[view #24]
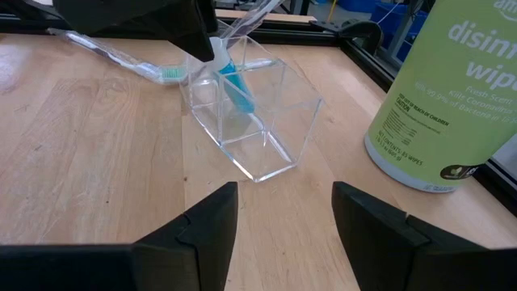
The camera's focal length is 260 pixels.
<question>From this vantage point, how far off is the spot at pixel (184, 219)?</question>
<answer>Around 7.0 centimeters.</answer>
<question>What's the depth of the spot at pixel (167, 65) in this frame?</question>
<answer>Around 36.2 centimeters.</answer>
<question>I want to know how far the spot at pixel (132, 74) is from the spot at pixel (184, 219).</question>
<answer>Around 32.7 centimeters.</answer>
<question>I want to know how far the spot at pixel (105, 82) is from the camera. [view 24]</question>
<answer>Around 31.7 centimeters.</answer>
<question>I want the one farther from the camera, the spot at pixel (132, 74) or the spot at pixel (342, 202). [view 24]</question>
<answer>The spot at pixel (132, 74).</answer>
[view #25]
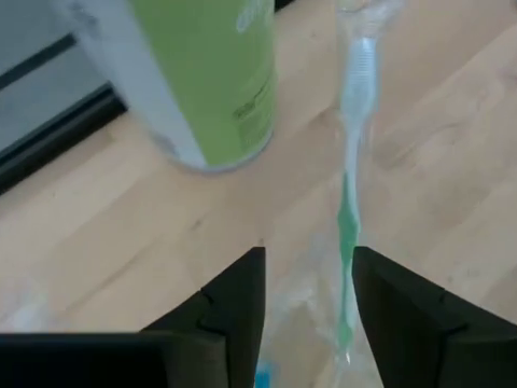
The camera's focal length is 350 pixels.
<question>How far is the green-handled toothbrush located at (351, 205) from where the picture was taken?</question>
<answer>Around 26.8 centimeters.</answer>
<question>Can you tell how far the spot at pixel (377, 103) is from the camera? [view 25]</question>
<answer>Around 29.6 centimeters.</answer>
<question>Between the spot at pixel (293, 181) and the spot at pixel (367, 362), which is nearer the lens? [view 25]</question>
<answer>The spot at pixel (367, 362).</answer>
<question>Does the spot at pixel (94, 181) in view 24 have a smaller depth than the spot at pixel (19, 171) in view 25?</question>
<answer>Yes.</answer>
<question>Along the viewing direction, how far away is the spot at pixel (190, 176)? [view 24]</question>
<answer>Around 22.9 centimeters.</answer>
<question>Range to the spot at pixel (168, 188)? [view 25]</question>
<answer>Around 28.4 centimeters.</answer>
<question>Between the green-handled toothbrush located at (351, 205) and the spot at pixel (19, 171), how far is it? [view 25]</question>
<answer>Around 26.7 centimeters.</answer>
